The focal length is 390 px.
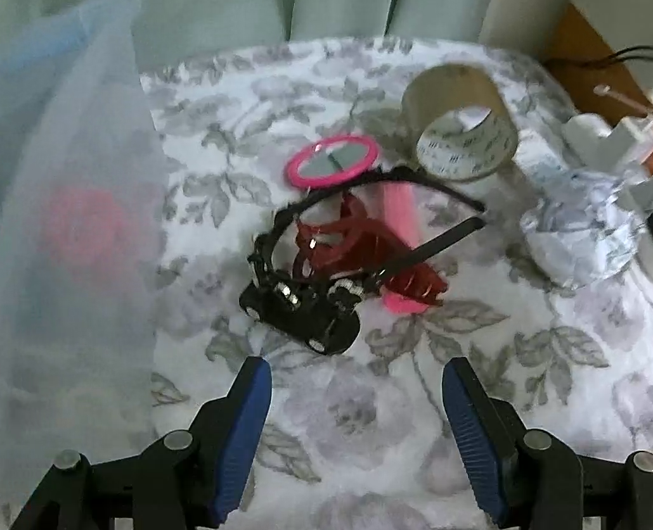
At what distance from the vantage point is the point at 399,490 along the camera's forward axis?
0.198 meters

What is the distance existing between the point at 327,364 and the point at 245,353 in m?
0.053

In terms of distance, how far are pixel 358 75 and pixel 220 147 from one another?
16.8cm

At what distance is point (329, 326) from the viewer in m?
0.225

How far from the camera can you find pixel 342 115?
34.8 centimetres

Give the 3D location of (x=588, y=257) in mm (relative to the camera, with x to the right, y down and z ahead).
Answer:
(175, -5, 219)

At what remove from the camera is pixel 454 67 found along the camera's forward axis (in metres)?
0.259

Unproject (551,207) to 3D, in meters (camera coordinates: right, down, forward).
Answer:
(0.155, -0.040, 0.237)

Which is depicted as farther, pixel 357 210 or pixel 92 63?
pixel 357 210

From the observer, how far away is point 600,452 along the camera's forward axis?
19.4cm

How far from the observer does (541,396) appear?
21.9cm

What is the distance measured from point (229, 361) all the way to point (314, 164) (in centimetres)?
17.0

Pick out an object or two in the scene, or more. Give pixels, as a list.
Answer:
- hair clip (350, 243)
- container (39, 237)

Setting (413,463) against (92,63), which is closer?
(92,63)

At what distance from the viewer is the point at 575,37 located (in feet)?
1.066

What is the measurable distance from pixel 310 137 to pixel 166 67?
0.686 feet

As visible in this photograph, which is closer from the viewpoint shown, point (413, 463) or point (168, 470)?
point (168, 470)

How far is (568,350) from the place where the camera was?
0.760 feet
